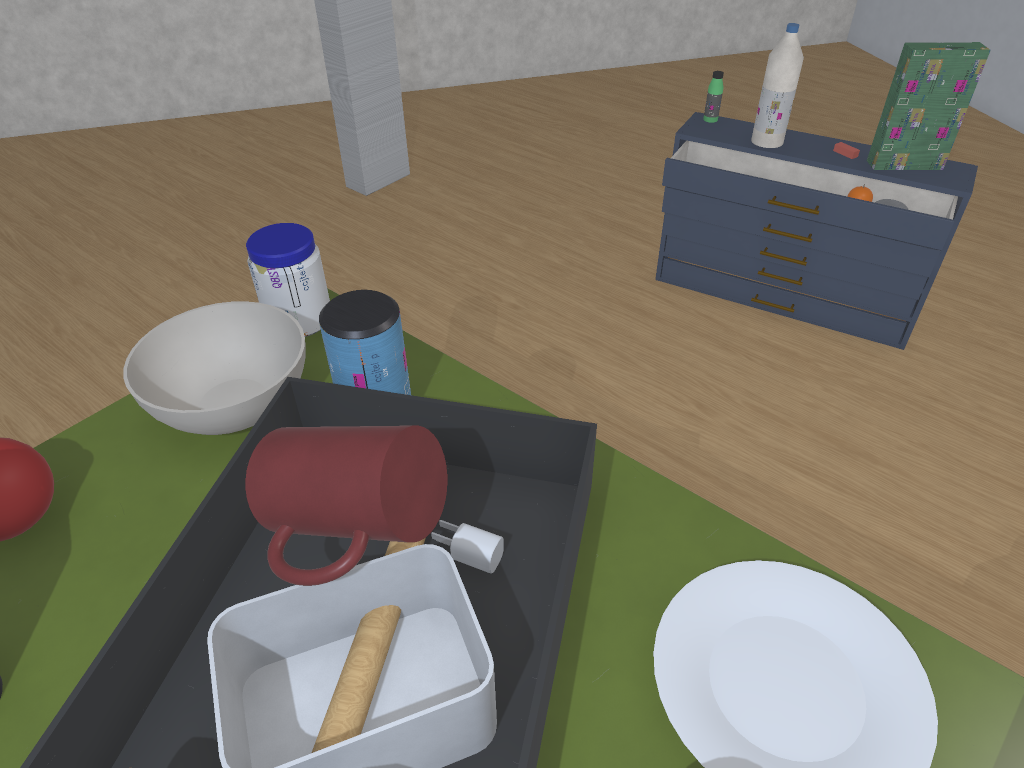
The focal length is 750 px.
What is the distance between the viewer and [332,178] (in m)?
3.10

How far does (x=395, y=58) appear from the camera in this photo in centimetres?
279.3

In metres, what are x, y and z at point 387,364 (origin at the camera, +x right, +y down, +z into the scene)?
(-0.103, -0.016, 0.623)

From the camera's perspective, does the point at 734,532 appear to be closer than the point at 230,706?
No

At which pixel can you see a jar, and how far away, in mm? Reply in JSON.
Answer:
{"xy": [289, 272], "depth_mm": 729}

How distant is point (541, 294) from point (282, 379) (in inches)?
73.48

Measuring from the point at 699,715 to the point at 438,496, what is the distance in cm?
21.7

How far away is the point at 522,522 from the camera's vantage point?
601mm

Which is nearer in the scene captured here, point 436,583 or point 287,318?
point 436,583

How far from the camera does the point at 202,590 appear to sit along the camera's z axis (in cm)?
53.7

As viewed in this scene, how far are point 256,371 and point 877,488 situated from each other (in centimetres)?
160.9

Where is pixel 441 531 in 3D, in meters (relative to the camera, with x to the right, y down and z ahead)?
(-0.056, 0.117, 0.595)

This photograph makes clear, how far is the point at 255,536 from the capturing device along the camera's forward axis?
594mm

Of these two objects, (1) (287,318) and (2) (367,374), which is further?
(1) (287,318)

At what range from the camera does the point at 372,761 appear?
42.2 centimetres

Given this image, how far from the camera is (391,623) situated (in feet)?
1.69

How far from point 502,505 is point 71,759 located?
0.33 m

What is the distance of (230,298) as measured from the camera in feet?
8.09

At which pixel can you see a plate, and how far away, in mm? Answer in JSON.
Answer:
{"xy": [790, 674], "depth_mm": 503}
